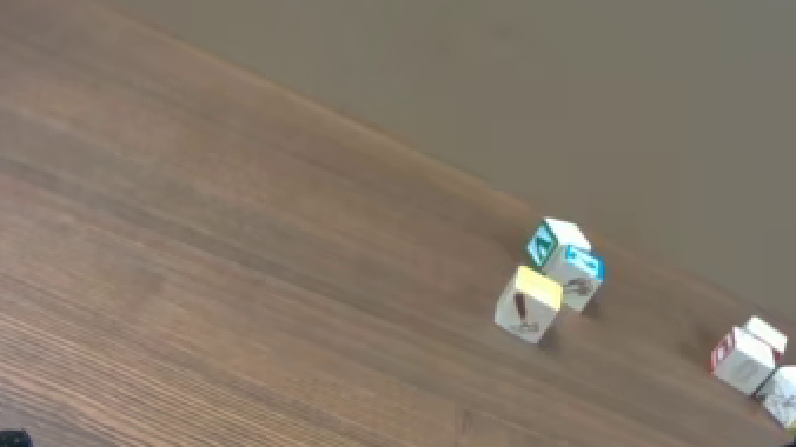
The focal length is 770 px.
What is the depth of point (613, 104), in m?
0.612
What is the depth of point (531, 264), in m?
0.561
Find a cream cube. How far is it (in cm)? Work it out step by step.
Pixel: (528, 304)
Endpoints: (512, 333), (544, 278)
Size in pixels = sqrt((544 - 512)**2 + (333 - 278)**2) = 64 px
Real size ~ 3.9 cm
Distance = focal length * real size / size in pixels = 770 * 3.9 / 64 = 46.9 cm
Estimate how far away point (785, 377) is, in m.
0.523
